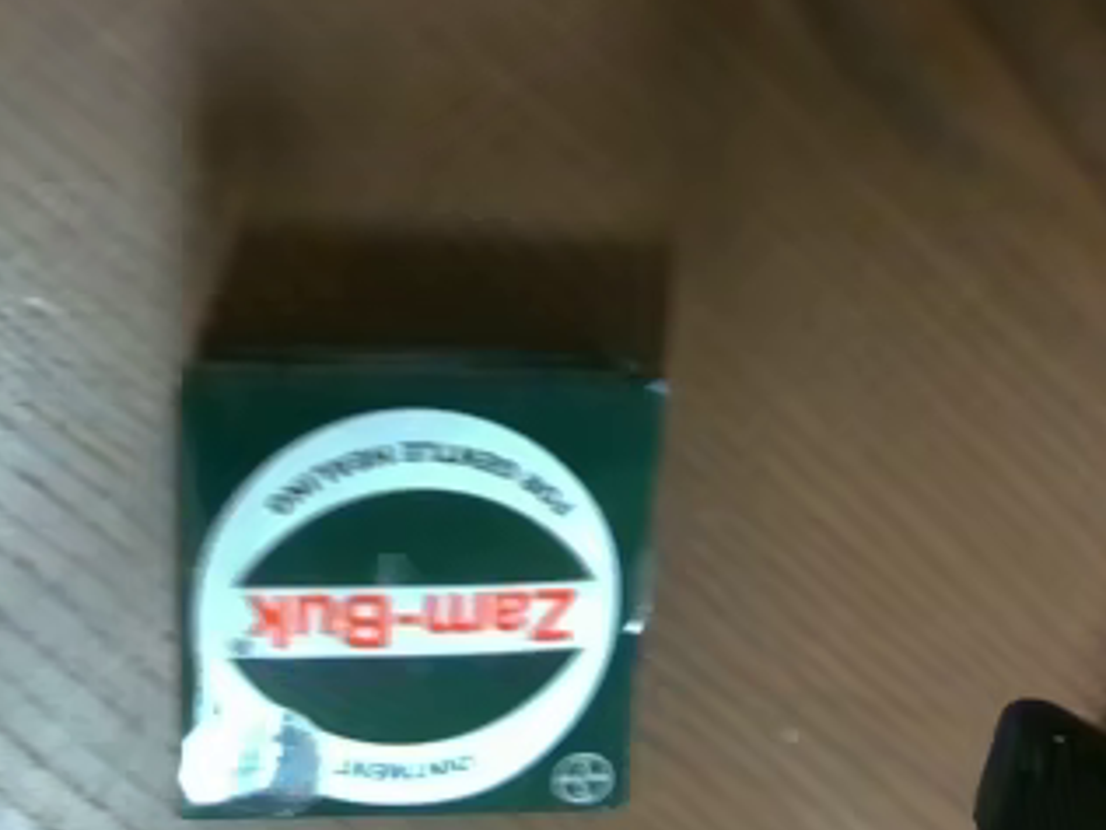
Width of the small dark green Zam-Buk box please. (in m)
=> Roughly 0.060 m
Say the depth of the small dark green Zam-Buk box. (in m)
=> Roughly 0.142 m
